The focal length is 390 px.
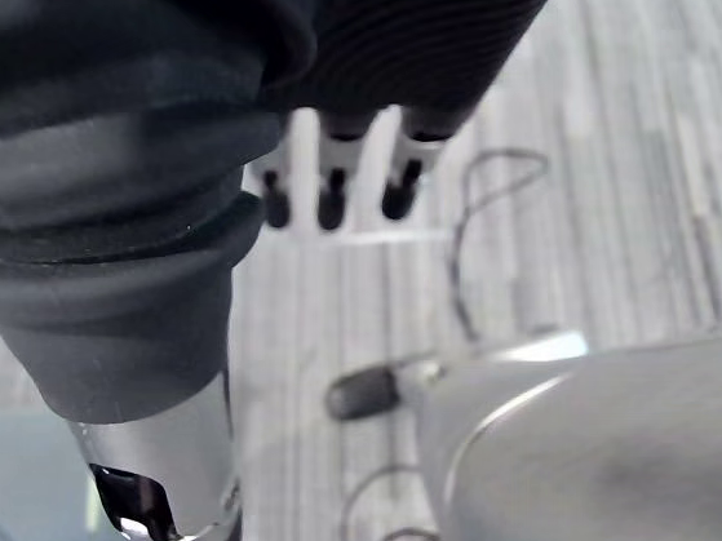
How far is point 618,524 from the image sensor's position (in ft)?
0.375

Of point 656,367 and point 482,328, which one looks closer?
point 656,367

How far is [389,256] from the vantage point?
0.643 metres

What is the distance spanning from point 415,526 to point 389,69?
60.9cm

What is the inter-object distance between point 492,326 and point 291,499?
0.394 meters

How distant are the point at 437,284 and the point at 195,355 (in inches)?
23.02

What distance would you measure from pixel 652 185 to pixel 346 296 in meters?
0.512

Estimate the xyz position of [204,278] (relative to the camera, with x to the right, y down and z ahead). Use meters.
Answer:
(-0.025, 0.001, 0.060)

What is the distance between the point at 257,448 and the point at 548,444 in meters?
0.544

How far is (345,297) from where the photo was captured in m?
0.630

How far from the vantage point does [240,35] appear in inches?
2.03

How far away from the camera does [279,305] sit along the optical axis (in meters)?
0.636

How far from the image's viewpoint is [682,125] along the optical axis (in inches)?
26.50

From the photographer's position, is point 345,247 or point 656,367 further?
point 345,247

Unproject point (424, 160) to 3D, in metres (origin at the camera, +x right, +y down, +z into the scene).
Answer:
(0.024, -0.042, 0.153)

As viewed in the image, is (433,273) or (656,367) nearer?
(656,367)

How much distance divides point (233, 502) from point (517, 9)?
0.160 meters

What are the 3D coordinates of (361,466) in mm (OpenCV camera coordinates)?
(-1, 286, 568)

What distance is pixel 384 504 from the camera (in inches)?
21.75

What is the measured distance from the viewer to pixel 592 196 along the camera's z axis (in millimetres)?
651

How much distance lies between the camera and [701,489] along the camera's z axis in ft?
0.355
